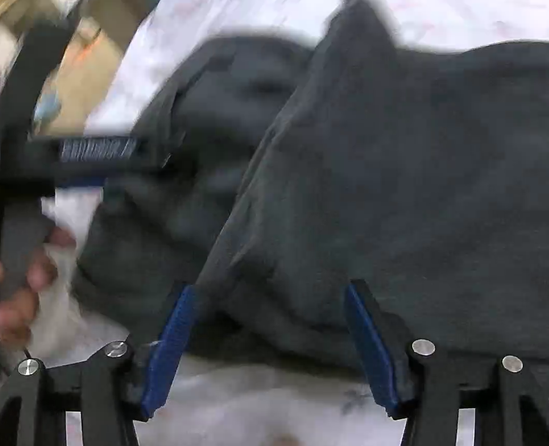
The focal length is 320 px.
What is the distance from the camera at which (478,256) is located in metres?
0.158

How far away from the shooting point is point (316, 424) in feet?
0.539

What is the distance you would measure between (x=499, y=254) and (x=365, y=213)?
8.9 cm

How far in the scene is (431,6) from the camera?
0.271 meters

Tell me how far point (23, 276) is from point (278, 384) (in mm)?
168

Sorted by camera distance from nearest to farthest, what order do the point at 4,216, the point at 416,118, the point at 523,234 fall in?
the point at 4,216
the point at 523,234
the point at 416,118

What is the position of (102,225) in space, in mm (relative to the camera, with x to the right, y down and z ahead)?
(-134, 3, 221)

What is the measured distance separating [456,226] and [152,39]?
1.604 feet

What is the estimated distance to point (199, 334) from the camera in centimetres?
19.8

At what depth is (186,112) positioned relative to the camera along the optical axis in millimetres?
209

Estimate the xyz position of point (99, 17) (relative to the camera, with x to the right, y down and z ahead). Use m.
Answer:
(-0.499, -0.579, 0.662)

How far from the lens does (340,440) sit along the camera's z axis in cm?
15.5

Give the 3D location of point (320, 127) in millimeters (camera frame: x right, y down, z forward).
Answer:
(26, -53, 172)

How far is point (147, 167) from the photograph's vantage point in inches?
6.94

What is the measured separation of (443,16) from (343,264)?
1.004 feet

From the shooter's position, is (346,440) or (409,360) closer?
(409,360)

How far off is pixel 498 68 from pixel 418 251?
17.4 cm

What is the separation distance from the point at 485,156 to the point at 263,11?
33.9 centimetres

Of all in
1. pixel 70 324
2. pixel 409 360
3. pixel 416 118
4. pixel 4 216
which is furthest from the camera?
pixel 70 324

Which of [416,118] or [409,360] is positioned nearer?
[409,360]

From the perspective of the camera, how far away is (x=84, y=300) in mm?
224

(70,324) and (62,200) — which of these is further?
(62,200)

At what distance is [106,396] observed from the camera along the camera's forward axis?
58mm
